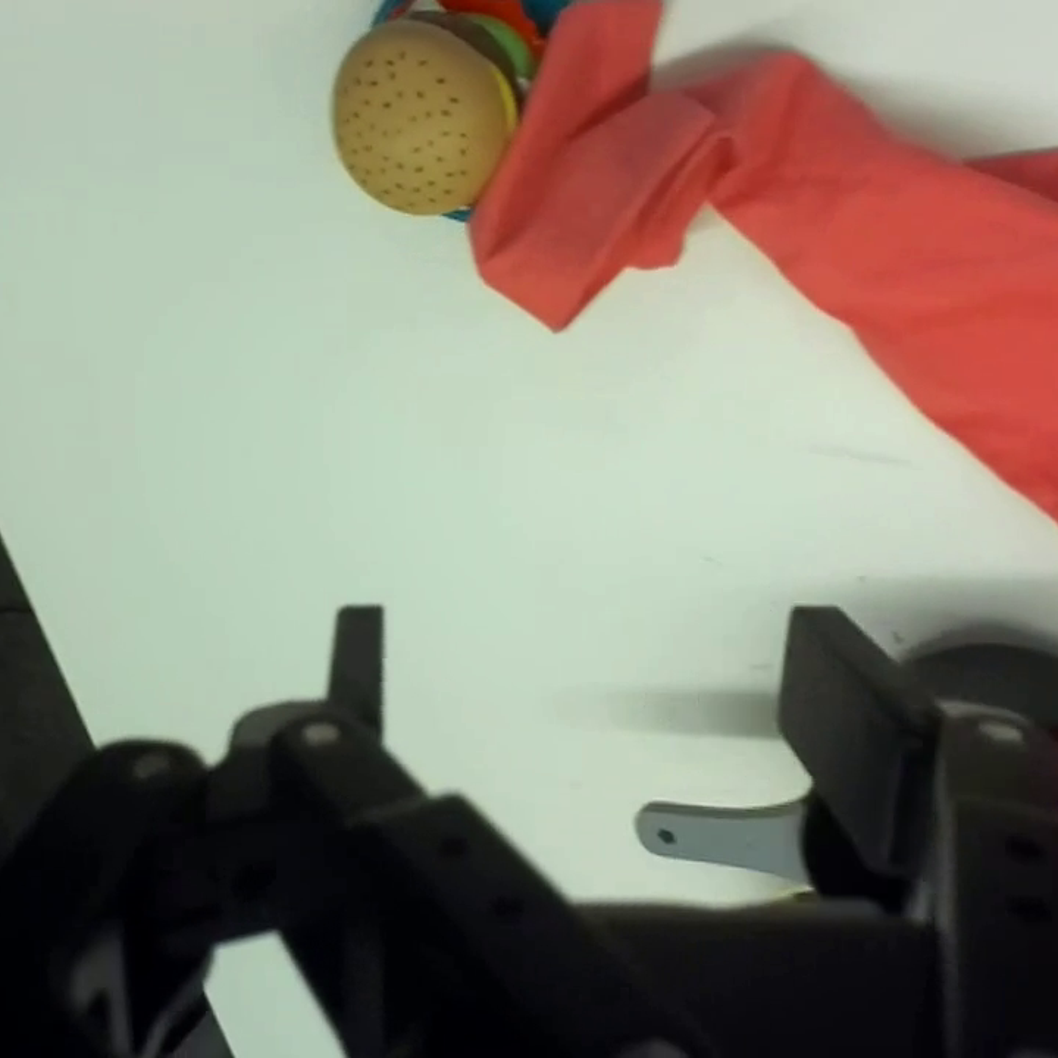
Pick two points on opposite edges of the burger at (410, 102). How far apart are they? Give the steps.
Real size ≈ 6.6 cm
Opposite edges: (335, 81), (511, 132)
Apparent size = √((511 − 335)² + (132 − 81)²) = 183 px
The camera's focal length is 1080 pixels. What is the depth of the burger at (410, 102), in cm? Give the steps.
Depth = focal length × real size ÷ apparent size = 1080 × 6.6 ÷ 183 = 39.0 cm
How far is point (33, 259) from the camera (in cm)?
59.5
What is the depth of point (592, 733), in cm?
54.8
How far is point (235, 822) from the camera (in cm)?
11.5
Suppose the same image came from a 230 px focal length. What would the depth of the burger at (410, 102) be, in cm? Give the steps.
Depth = focal length × real size ÷ apparent size = 230 × 6.6 ÷ 183 = 8.3 cm
